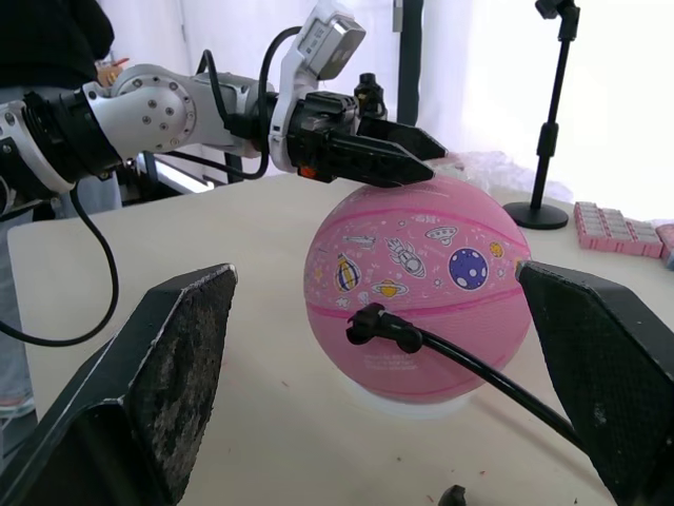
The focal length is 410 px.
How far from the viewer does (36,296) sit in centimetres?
46.6

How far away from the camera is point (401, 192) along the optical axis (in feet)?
0.908

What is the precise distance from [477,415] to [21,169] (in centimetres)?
36.2

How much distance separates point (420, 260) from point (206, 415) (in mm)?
193

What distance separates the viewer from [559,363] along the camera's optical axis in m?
0.084

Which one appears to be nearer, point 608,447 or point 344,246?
point 608,447

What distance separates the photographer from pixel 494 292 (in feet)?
0.829

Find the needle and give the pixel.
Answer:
[368, 322]

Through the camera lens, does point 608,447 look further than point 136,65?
No

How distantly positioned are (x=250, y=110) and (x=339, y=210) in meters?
0.102

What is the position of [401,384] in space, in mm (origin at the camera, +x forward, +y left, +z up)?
(274, -45, -89)

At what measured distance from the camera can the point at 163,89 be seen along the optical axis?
0.938ft

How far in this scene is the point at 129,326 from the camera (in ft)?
0.218

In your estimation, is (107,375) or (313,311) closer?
(107,375)

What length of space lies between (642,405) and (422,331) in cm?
18.2

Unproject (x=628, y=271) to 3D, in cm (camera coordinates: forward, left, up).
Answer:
(49.8, -36.2, -2.5)

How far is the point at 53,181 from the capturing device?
0.286 meters

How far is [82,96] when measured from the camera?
0.284 metres
